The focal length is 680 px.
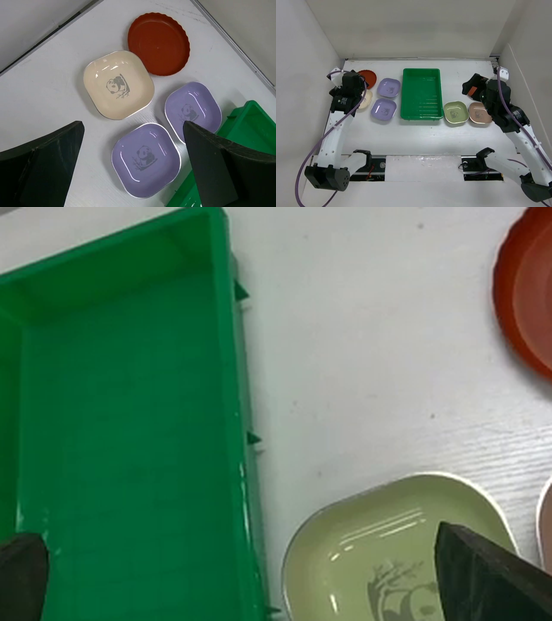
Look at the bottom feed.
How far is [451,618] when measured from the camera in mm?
138

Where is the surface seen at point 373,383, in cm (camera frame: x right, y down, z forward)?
(7.0, -2.1, 49.2)

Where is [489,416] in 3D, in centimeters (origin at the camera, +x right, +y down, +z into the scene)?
(14.1, 0.2, 45.4)

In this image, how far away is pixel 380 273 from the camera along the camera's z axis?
0.52 meters

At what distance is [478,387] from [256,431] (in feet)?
0.53

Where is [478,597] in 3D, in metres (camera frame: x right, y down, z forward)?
(0.036, 0.032, 0.119)

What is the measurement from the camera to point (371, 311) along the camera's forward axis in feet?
1.68

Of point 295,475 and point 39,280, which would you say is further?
point 39,280

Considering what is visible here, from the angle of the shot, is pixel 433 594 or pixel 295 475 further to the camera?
pixel 295 475

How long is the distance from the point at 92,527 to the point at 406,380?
0.871ft

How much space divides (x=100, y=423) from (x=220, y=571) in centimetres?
16.9

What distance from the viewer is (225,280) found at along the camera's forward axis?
49.3 centimetres

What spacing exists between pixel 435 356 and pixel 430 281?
60 millimetres

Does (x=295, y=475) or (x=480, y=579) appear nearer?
(x=480, y=579)

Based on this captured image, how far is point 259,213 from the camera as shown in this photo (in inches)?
23.02

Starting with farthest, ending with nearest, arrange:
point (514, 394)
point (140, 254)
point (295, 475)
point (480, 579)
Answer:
point (140, 254)
point (295, 475)
point (514, 394)
point (480, 579)

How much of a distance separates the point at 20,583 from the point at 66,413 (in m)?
0.47

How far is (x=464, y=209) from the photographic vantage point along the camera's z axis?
51.6 cm

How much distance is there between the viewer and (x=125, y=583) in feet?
1.65

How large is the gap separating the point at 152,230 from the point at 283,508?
0.24m

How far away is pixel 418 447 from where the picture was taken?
46.3 cm

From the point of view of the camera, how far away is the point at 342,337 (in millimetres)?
513

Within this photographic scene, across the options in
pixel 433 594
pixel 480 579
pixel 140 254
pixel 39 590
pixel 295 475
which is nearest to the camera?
pixel 480 579
